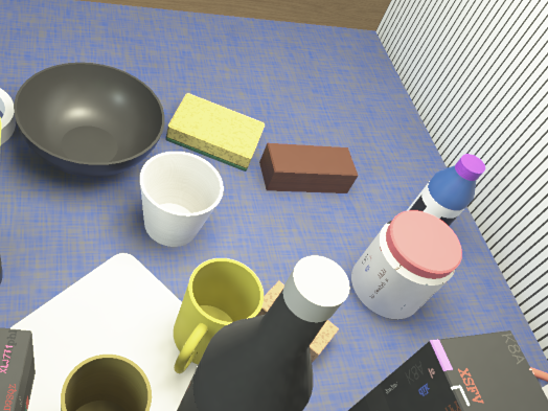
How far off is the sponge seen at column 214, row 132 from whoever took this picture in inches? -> 29.0
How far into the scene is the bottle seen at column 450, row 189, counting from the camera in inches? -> 26.9
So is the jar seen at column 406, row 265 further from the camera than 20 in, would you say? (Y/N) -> Y.
